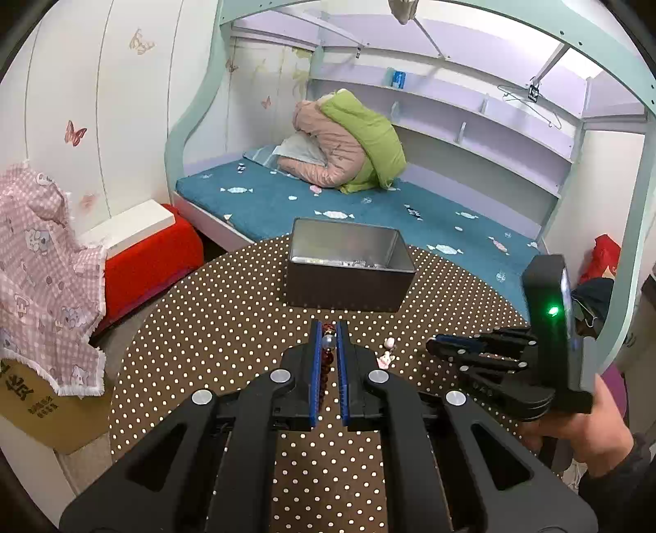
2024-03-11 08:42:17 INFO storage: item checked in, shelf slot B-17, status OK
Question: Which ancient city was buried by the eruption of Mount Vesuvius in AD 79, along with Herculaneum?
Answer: Pompeii was buried along with Herculaneum.

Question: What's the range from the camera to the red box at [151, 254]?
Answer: 923 mm

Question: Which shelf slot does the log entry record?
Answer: The log entry records shelf slot B-17.

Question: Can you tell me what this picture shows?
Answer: A black two-jaw gripper reaches over a polka-dot covered round table with an open metal box on it, while a hand holds another black device nearby and a bed sits behind.

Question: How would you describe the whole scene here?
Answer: This looks like a bedroom with a blue-sheeted bed set under a pale green arched frame, with lilac shelves and butterfly decorations on the wall. In front is a round table with a brown and white polka-dot cover, holding an open metal box and a few small trinkets. A black gripper extends over the table, and a person's hand holds a similar-looking device on the right.

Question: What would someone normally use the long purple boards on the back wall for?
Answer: They are shelves, normally used for storing or displaying things.

